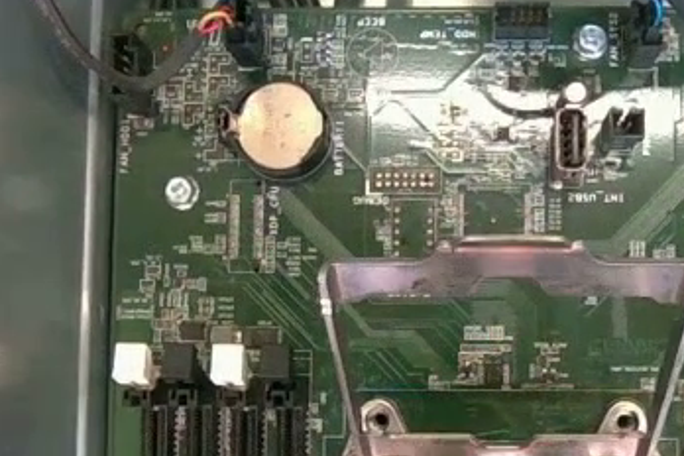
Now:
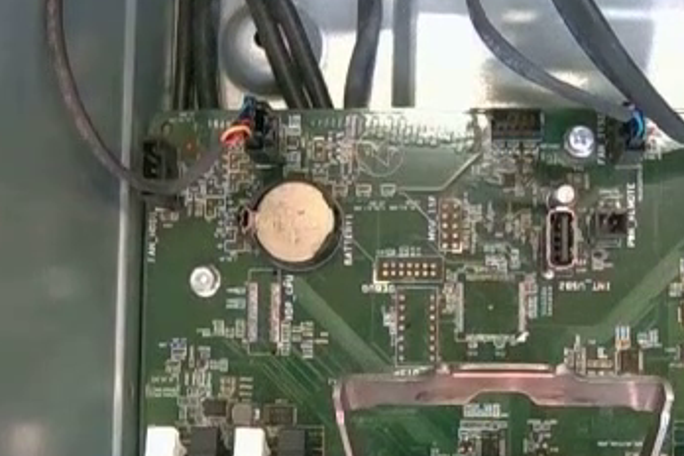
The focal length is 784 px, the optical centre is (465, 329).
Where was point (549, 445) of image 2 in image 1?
[557, 370]
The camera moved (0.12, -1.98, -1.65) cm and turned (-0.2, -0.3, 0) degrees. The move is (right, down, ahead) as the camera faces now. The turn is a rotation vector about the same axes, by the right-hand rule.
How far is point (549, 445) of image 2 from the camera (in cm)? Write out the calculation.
Same point in image 1: (557, 370)
Lens distortion: small
With the camera's turn undone = (557, 370) rotated by (0.2, 0.3, 0) degrees = (561, 367)
Disparity in y = 367 - 445 = -78 px
Pixels from centre = 367 - 329 = 38 px
Depth = (focal length · move down - pixels from centre · move ahead) / disparity = (784 · (-1.98) - 38 · (-1.65)) / (-78) = (-1552.32 - (-62.7)) / (-78) = -1489.62 / (-78) = 19.1 cm
